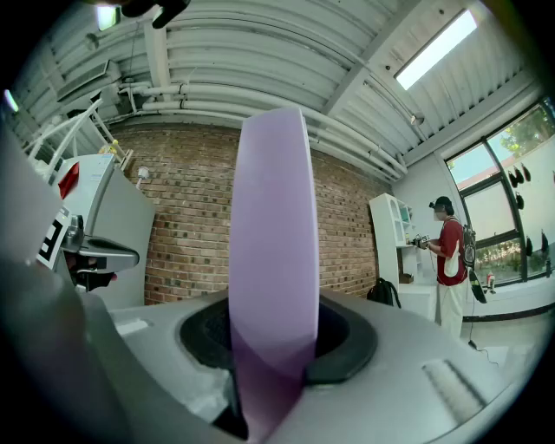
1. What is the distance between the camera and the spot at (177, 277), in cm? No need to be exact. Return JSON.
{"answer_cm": 75}
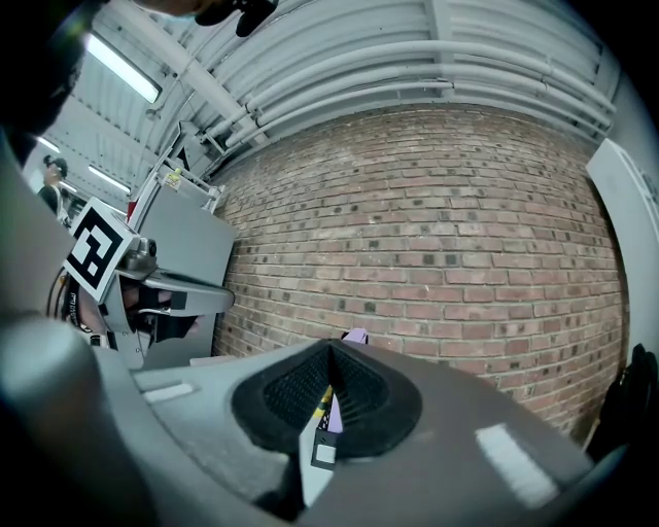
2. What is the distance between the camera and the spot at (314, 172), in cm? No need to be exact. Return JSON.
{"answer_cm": 86}
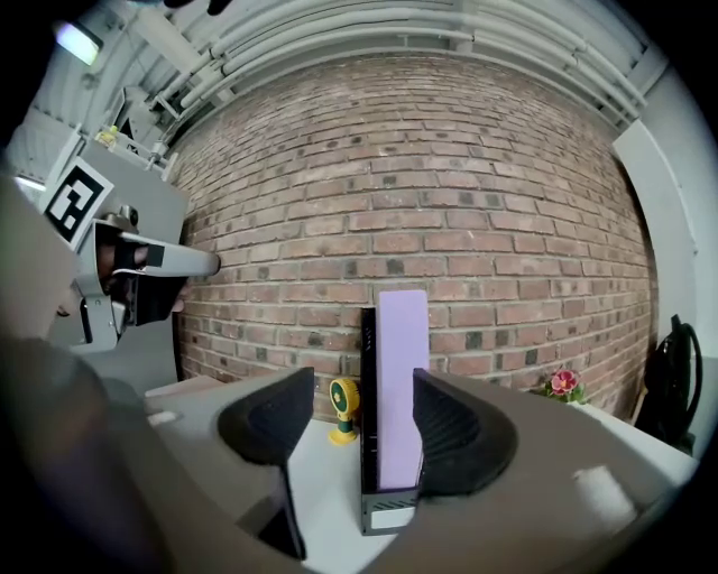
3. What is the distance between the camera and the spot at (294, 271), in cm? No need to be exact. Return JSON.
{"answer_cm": 43}
